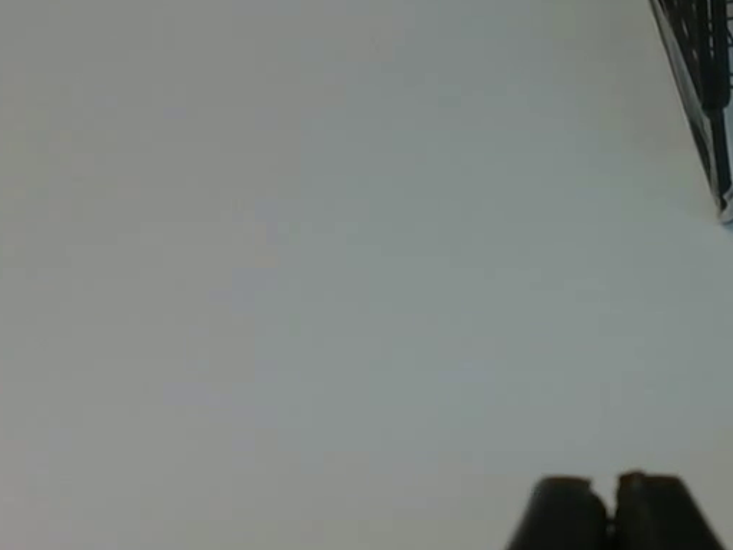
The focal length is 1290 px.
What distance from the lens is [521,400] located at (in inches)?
12.49

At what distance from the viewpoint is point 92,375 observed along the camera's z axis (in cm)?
35.9

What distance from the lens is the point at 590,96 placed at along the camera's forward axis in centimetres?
40.3

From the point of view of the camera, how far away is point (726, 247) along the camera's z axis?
34.0cm

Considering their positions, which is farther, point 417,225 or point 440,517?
point 417,225

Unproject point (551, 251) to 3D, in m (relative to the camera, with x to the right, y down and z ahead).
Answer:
(0.051, -0.006, 0.354)

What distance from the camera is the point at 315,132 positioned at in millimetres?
420

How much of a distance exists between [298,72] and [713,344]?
0.192 metres

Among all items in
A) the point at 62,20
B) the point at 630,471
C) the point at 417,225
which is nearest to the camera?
the point at 630,471

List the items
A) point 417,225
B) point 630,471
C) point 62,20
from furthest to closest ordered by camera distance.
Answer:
point 62,20 → point 417,225 → point 630,471

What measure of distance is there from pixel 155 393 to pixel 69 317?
0.045 meters

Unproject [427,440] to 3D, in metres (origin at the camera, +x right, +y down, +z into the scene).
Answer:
(0.015, 0.040, 0.315)

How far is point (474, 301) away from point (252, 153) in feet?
0.349

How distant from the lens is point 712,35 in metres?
0.323

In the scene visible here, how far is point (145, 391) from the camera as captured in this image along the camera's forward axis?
35.0 centimetres

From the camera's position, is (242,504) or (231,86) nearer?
(242,504)

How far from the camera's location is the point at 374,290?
0.359 m

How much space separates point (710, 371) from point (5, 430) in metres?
0.180

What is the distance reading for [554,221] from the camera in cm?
36.3

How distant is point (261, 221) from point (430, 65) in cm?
8.7

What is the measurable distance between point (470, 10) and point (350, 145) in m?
0.080

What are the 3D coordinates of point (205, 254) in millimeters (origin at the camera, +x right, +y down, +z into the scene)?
(-46, -6, 386)

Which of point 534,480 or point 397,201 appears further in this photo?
point 397,201
